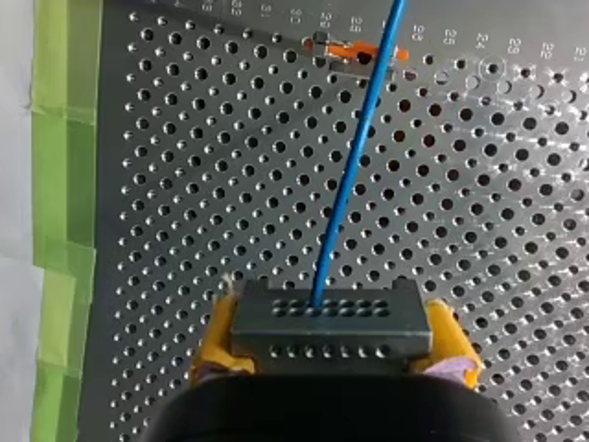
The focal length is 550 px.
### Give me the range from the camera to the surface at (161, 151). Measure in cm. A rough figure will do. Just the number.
41

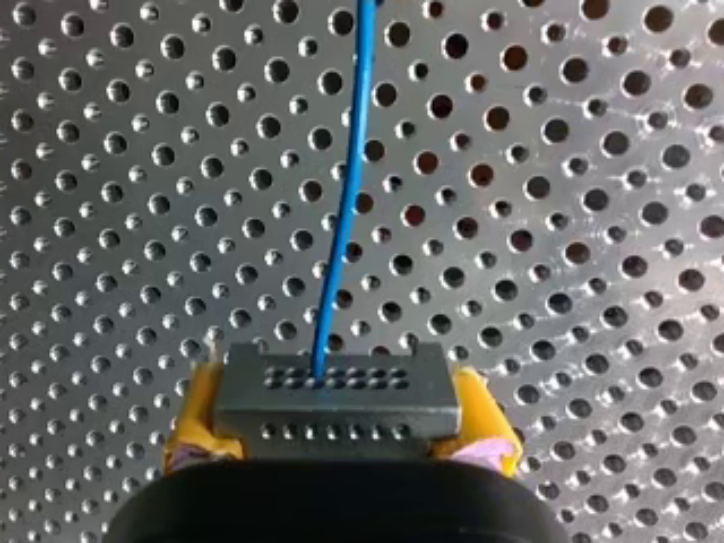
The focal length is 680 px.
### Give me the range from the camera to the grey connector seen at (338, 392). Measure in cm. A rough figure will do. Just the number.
12

